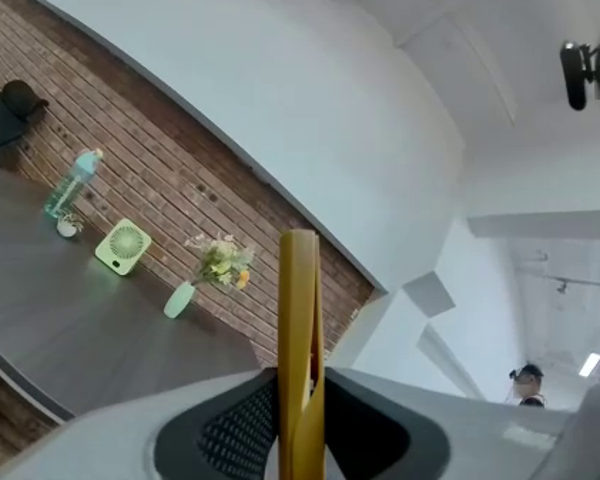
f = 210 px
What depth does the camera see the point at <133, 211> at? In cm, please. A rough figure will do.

82 centimeters

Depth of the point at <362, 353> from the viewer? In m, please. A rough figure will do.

1.05 meters

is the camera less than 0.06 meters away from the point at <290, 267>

No

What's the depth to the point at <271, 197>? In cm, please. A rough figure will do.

108 centimeters

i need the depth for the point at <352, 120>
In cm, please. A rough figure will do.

114 centimeters

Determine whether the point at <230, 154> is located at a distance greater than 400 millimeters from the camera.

Yes

